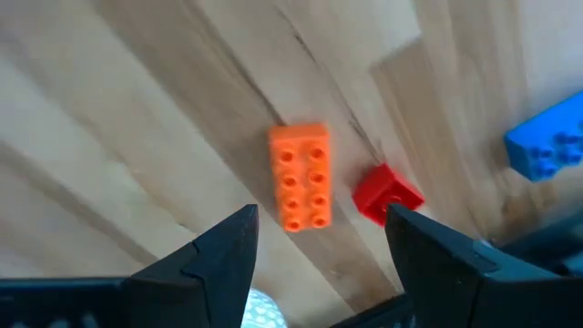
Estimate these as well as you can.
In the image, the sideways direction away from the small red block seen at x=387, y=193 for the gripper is left.
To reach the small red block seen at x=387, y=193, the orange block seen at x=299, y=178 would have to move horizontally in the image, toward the right.
